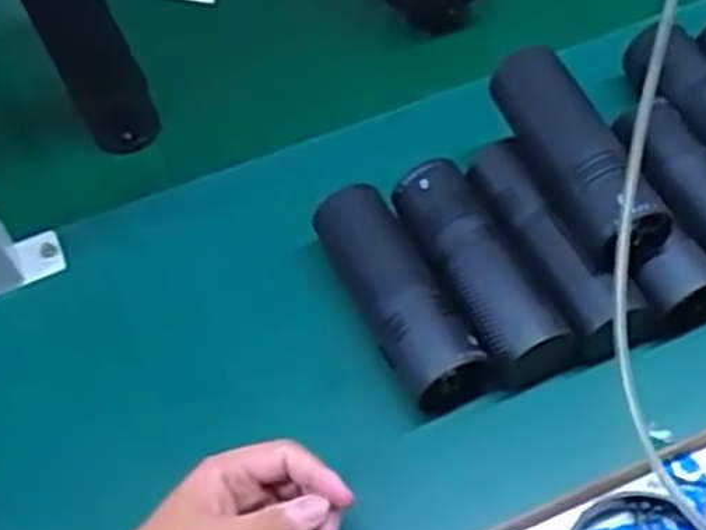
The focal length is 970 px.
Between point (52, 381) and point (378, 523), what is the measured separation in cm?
28.4

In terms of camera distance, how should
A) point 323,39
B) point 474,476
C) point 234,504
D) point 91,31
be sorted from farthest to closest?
1. point 323,39
2. point 91,31
3. point 474,476
4. point 234,504

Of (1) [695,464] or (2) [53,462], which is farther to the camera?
(2) [53,462]

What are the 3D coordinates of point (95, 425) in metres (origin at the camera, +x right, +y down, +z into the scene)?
(-0.192, 0.121, 0.732)

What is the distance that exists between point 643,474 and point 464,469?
0.372 ft

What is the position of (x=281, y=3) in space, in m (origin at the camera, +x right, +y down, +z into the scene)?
(-0.064, -0.236, 0.890)

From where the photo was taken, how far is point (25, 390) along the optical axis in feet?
2.380

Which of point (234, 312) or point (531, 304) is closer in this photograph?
point (531, 304)

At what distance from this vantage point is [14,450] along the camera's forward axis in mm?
722

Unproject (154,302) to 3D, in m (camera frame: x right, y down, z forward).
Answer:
(-0.149, 0.029, 0.740)

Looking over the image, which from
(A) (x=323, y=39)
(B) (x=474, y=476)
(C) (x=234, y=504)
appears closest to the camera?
(C) (x=234, y=504)

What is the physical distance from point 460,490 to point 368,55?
0.429m

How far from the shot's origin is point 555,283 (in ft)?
2.027

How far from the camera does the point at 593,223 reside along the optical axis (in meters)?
0.603

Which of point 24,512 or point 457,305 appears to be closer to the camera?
point 457,305

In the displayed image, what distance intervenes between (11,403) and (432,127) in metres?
0.378

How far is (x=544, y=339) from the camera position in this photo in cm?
60.5

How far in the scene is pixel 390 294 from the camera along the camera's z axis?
61.5cm

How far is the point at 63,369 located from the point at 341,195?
0.818 feet

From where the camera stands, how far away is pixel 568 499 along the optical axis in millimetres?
601

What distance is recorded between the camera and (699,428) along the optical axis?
0.617m

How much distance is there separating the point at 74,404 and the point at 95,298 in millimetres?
81

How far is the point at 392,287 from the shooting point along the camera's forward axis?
24.34 inches
